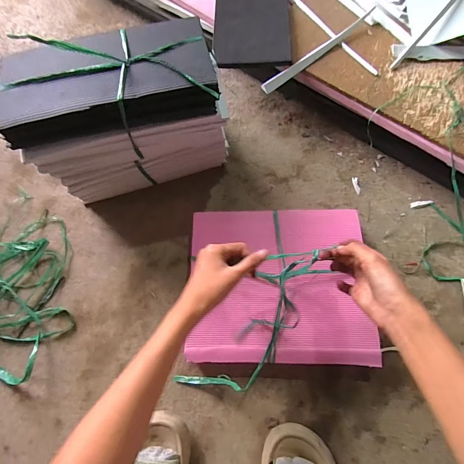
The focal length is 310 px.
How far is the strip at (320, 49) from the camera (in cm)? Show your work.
Edge pixels: (261, 88), (375, 8)
True span ~ 26.9 cm
Span in pixels = sqrt((375 - 261)**2 + (88 - 8)**2) = 139 px
Depth = focal length * true span / span in pixels = 310 * 26.9 / 139 = 60.0 cm
